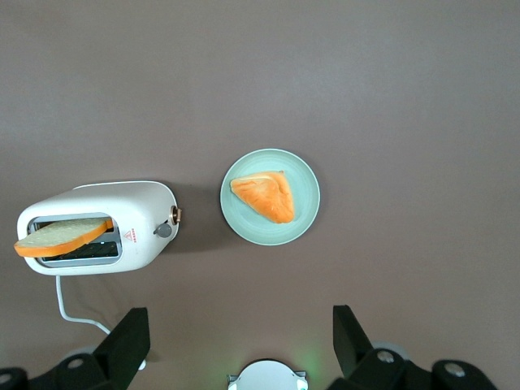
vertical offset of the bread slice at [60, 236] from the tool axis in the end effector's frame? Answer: Down 1.8 inches.
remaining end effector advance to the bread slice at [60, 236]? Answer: About 12.0 inches.
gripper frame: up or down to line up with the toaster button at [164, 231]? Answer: Down.
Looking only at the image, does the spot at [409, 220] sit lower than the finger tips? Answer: No.
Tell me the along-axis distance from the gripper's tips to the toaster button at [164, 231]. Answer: About 14.1 inches.
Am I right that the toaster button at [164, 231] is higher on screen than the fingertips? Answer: Yes.
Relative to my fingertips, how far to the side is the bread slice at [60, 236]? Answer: Left 11.7 inches.
